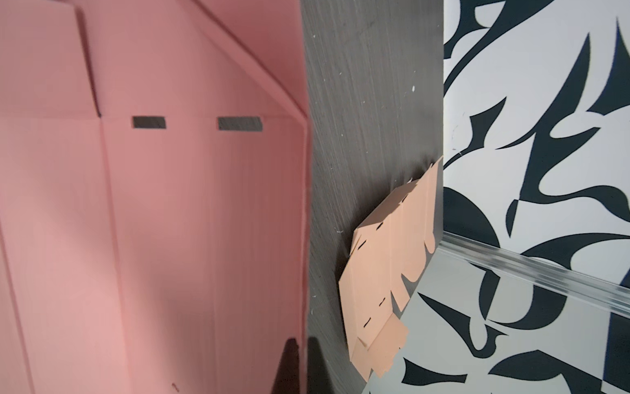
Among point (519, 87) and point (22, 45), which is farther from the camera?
point (519, 87)

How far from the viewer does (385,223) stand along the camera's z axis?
1.308 feet

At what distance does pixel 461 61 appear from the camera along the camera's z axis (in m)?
0.460

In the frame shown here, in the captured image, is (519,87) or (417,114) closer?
(417,114)

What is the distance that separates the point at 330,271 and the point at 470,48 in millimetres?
397

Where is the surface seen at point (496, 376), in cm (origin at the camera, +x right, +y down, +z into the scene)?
(32.5, 30.2, 51.0)

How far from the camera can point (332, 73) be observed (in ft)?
0.808

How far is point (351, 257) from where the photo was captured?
338 millimetres

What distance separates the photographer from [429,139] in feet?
1.527

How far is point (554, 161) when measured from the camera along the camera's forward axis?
0.476m

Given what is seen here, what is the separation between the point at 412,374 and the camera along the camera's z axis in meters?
0.543

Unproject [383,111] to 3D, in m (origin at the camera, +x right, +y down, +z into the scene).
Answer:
(0.080, -0.095, 0.329)

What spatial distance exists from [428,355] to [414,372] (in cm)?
4.3

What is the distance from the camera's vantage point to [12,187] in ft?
0.358

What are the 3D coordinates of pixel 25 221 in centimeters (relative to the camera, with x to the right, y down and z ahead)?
(-12.7, 1.0, 11.4)

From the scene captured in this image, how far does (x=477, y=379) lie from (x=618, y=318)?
0.915 ft

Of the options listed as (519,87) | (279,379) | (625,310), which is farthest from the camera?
(625,310)

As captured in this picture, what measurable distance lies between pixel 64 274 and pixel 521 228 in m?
0.715

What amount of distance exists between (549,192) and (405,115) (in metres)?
0.342

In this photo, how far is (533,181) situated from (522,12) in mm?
271

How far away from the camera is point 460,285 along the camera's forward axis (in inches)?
25.40

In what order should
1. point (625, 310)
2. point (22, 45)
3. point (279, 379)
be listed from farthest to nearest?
point (625, 310), point (22, 45), point (279, 379)

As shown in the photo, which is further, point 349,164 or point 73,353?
point 349,164
